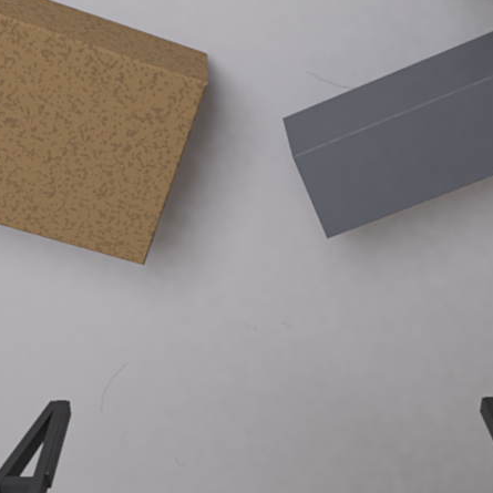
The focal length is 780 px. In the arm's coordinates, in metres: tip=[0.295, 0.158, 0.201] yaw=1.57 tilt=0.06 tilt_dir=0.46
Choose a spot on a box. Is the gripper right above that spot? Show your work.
Box: pixel (38, 114)
Going straight down, the gripper lands at: (249, 195)
Gap right in the picture ≈ -0.060 m
Gap up in the picture ≈ 0.042 m
Picture right, in the arm's axes = (cos(yaw), sin(yaw)) = (cos(1.57), sin(1.57)) = (0.001, 1.000)
Picture up, in the arm's axes = (-sin(yaw), cos(yaw)) = (-1.000, 0.001)
Move = gap right × picture right + gap up × picture up = -0.060 × (0.001, 1.000) + 0.042 × (-1.000, 0.001) = (-0.042, -0.060) m
New position = tip + move = (0.295, 0.158) + (-0.042, -0.060) = (0.253, 0.098) m
Length of the move = √((-0.042)² + (-0.060)²) = 0.073 m
Lined up (within 0.02 m)? 0.073 ≥ 0.02, so no
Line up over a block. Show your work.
Block: pixel (420, 132)
Going straight down, the gripper lands at: (249, 195)
Gap right in the picture ≈ 0.047 m
Gap up in the picture ≈ 0.034 m
Picture right, in the arm's axes = (cos(yaw), sin(yaw)) = (cos(1.57), sin(1.57)) = (0.001, 1.000)
Picture up, in the arm's axes = (-sin(yaw), cos(yaw)) = (-1.000, 0.001)
Move = gap right × picture right + gap up × picture up = 0.047 × (0.001, 1.000) + 0.034 × (-1.000, 0.001) = (-0.034, 0.047) m
New position = tip + move = (0.295, 0.158) + (-0.034, 0.047) = (0.261, 0.205) m
Length of the move = √((-0.034)² + 0.047²) = 0.058 m
Lined up to begin with (within 0.02 m)? 0.058 ≥ 0.02, so no
